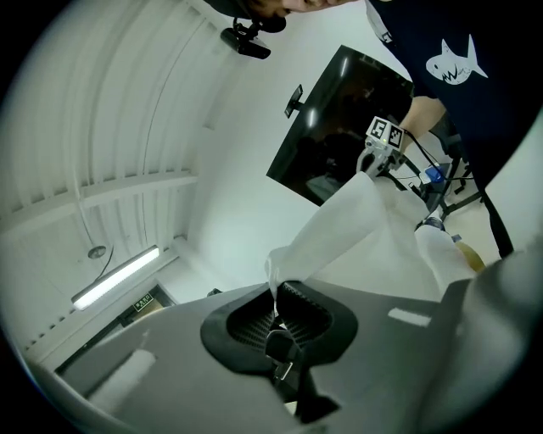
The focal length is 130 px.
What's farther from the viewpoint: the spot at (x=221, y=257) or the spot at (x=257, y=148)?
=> The spot at (x=221, y=257)
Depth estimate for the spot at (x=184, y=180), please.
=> 4.7 ft
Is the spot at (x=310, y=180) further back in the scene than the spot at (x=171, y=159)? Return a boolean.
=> False
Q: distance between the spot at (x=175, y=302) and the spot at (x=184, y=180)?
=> 6.6 ft
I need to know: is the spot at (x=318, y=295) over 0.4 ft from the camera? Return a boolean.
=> False
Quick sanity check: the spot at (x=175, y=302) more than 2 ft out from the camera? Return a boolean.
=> True
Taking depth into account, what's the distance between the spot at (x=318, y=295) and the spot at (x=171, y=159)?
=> 6.2 ft
